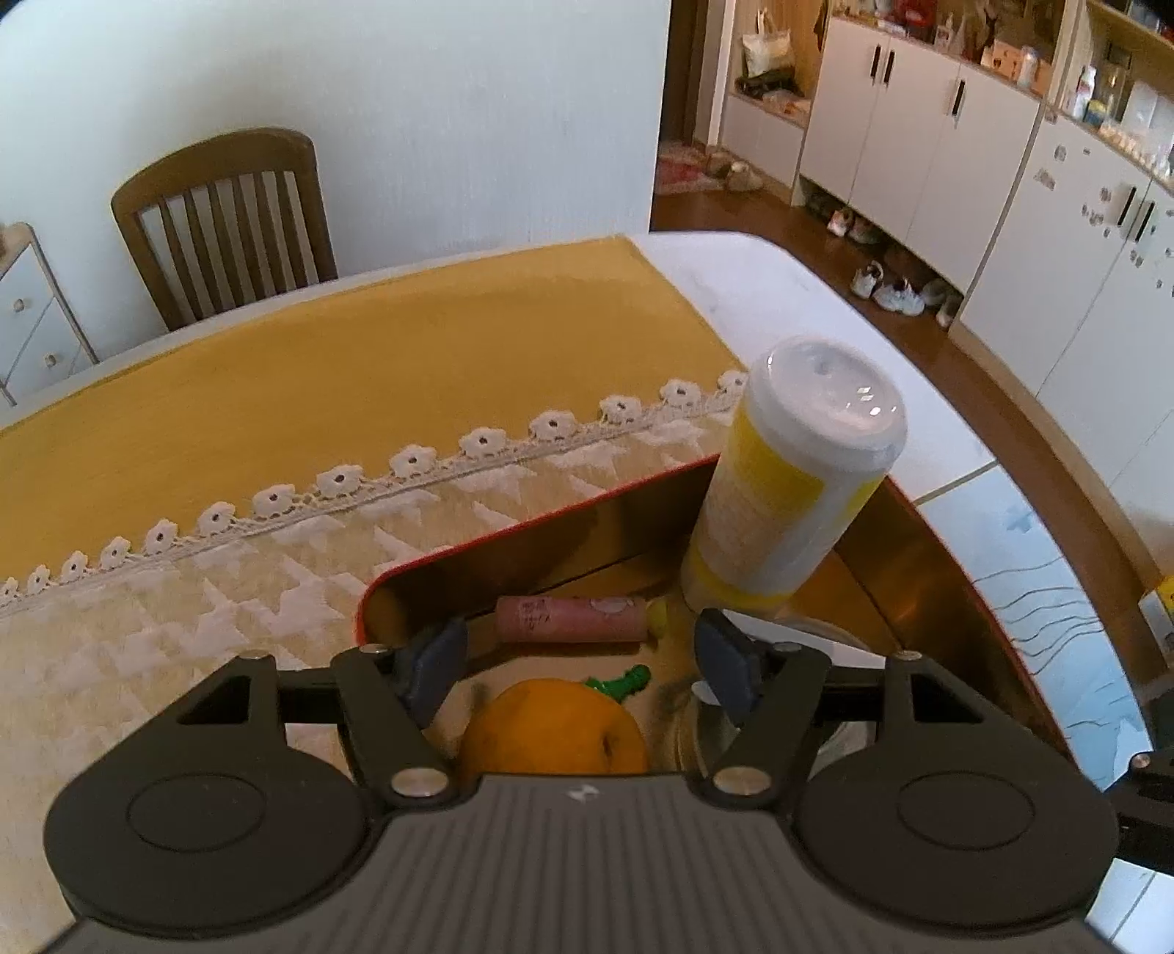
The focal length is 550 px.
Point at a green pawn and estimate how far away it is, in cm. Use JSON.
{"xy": [637, 677], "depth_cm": 18.5}
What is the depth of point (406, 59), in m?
0.688
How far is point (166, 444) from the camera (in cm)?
25.3
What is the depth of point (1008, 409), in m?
1.406
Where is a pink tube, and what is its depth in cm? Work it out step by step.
Pixel: (523, 617)
Endpoints: (495, 619), (646, 619)
Size in pixels = 646 − 495 = 151 px
Real size ≈ 5.3 cm
Distance = focal length × real size / size in pixels = 550 × 5.3 / 151 = 19.3 cm
